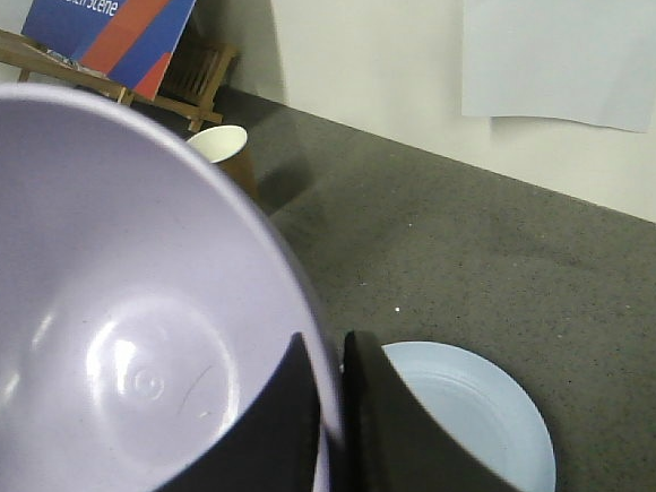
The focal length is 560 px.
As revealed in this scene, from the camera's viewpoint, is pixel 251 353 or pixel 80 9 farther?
pixel 80 9

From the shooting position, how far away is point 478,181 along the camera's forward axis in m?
0.77

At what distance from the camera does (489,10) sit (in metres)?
0.59

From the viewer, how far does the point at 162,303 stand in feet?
0.54

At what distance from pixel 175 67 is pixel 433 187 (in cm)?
60.4

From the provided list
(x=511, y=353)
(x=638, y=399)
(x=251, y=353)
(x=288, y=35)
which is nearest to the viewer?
(x=251, y=353)

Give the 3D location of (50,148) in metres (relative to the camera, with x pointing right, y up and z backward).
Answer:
(-0.066, 0.023, -0.135)

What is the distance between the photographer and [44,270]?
162 millimetres

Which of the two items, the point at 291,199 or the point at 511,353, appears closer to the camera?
the point at 511,353

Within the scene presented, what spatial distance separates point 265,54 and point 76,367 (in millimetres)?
909

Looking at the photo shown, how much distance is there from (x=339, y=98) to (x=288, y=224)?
0.872ft

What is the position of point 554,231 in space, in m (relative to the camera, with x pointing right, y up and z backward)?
(0.273, 0.018, -0.679)

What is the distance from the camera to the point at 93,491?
0.16 metres

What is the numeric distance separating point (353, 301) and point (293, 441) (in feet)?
1.90

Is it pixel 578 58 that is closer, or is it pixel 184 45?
pixel 578 58

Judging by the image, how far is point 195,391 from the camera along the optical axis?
16.1 centimetres

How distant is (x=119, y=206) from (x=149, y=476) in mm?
75

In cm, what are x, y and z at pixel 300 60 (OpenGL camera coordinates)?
(-4.7, 31.1, -93.6)

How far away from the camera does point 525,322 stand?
587 millimetres

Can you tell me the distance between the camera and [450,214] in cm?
73.5

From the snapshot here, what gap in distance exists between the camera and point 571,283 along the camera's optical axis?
61.6cm

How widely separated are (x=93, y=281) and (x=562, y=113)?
0.60 meters

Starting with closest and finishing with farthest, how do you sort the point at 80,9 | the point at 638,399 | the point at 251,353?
the point at 251,353 < the point at 638,399 < the point at 80,9
